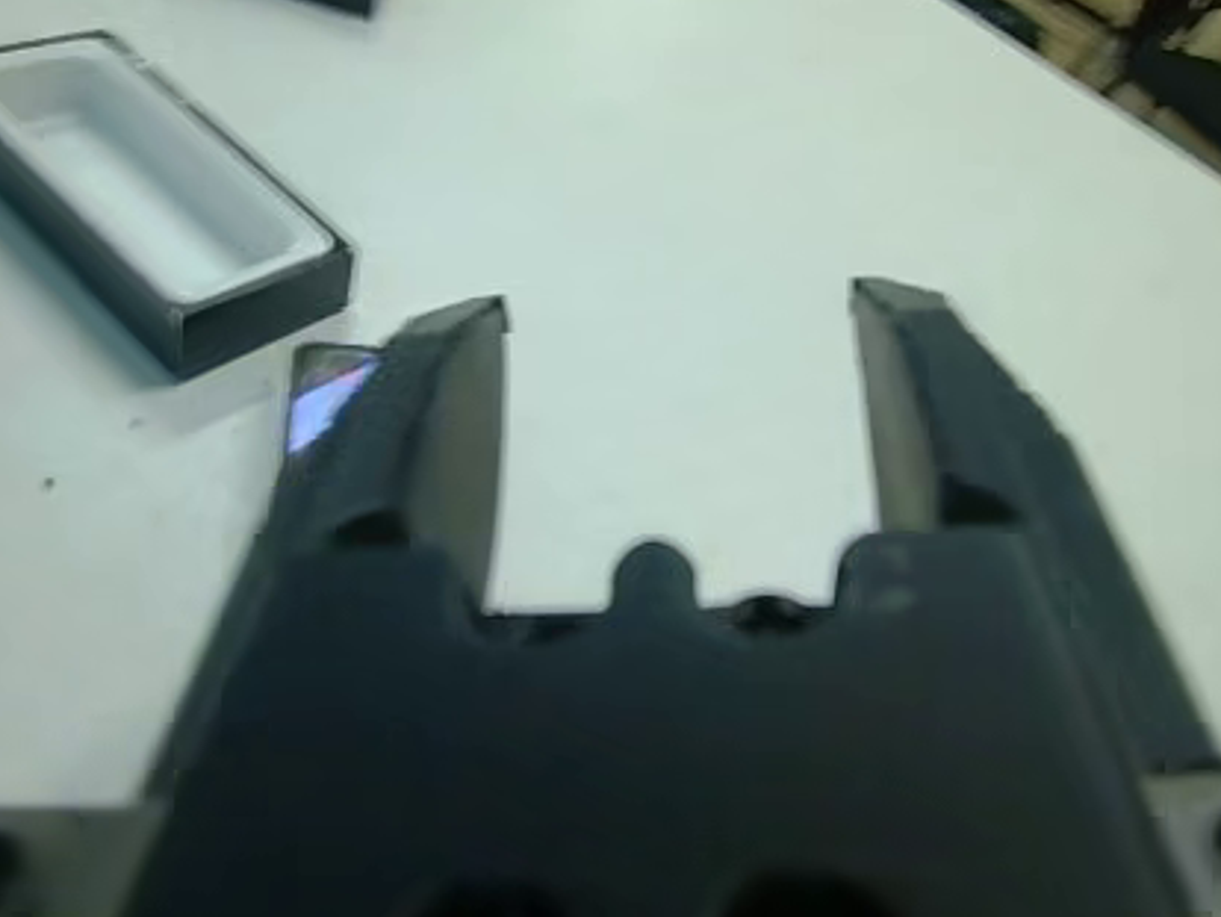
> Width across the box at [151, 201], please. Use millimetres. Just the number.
52
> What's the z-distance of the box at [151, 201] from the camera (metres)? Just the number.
0.235
